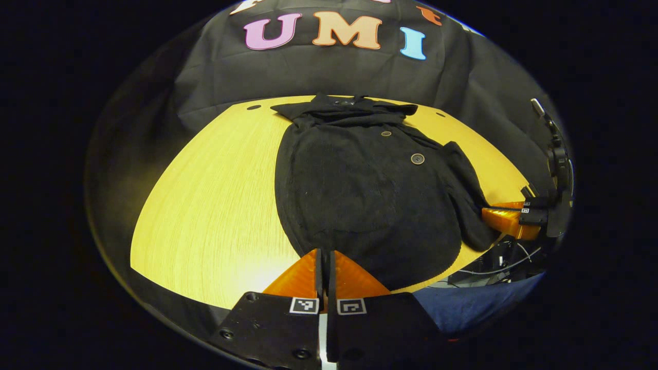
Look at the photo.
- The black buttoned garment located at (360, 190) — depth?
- 193mm
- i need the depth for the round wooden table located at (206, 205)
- 171mm
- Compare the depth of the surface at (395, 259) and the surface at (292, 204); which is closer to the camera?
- the surface at (395, 259)
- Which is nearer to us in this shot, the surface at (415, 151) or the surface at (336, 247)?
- the surface at (336, 247)
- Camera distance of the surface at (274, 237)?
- 152mm
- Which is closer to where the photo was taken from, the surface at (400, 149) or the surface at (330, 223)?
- the surface at (330, 223)
